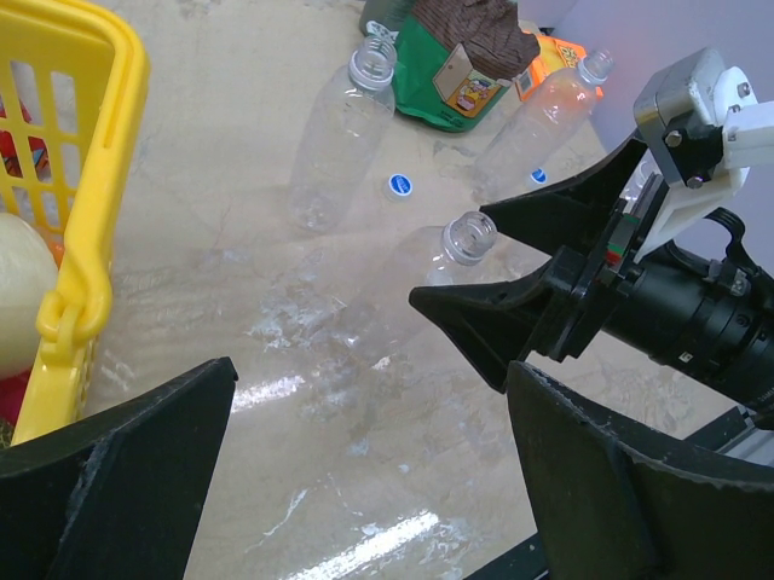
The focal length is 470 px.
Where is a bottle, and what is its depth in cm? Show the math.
Pixel: (353, 109)
Edges: (310, 118), (376, 148)
Size in the image = √((376 − 310)² + (148 − 118)²) = 72 px
Actual size ≈ 5.7 cm
Depth = focal length × actual size ÷ size in the image = 470 × 5.7 ÷ 72 = 37.2 cm
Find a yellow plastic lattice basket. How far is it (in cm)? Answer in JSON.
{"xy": [74, 41], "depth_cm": 20.8}
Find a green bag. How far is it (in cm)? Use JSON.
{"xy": [463, 48], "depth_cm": 51.9}
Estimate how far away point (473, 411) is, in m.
0.486
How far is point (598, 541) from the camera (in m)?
0.085
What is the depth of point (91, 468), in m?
0.077
